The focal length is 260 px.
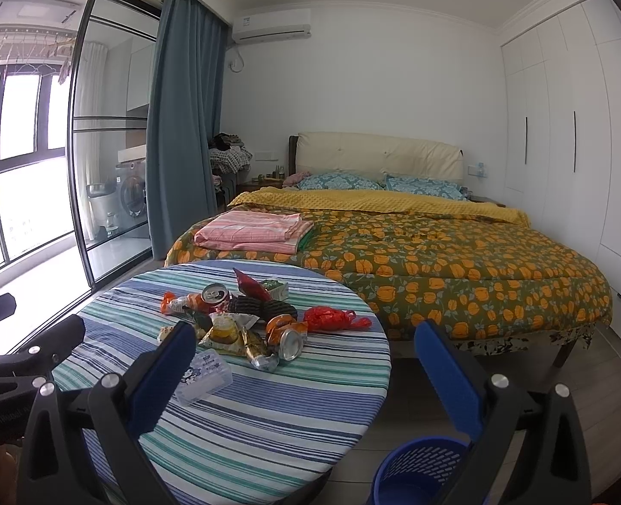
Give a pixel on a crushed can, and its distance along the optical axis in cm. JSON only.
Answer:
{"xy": [290, 342], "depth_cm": 39.6}

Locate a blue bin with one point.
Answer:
[422, 481]

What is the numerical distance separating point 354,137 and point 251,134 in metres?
1.121

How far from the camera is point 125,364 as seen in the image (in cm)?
33.8

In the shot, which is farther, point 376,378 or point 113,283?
point 113,283

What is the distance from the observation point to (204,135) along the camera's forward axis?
2.027m

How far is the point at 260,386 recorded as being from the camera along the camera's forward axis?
342 millimetres

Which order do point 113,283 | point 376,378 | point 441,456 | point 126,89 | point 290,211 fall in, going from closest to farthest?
1. point 376,378
2. point 441,456
3. point 290,211
4. point 113,283
5. point 126,89

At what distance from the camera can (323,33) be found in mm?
2092

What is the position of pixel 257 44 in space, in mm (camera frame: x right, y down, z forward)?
(-572, -2336, 2238)

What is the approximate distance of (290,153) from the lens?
2.562m

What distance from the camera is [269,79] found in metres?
2.384

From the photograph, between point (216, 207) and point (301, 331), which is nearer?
point (301, 331)

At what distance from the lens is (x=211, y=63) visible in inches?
83.10

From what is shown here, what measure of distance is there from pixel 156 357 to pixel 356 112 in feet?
9.073

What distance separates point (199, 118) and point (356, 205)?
160.1 cm

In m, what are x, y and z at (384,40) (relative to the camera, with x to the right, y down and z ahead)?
(0.783, -2.203, 2.010)

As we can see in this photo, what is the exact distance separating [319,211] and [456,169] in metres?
1.770

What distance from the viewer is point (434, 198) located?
154.3cm
